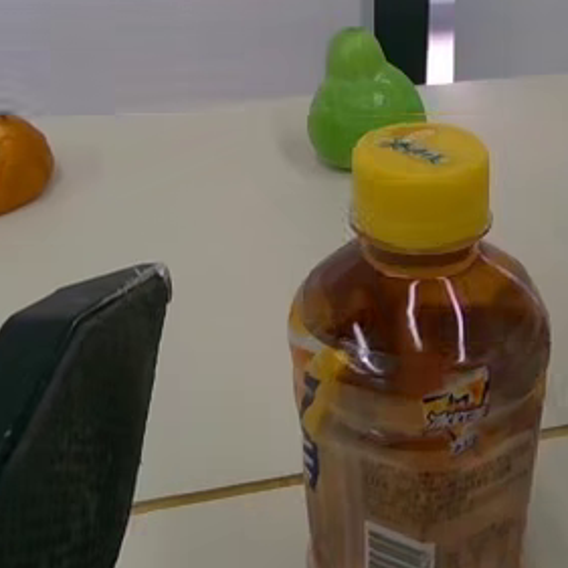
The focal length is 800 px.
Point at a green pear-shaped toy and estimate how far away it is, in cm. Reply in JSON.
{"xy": [364, 96], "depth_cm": 48.2}
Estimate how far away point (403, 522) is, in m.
0.188
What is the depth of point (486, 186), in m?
0.168
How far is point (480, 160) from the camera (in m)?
0.164
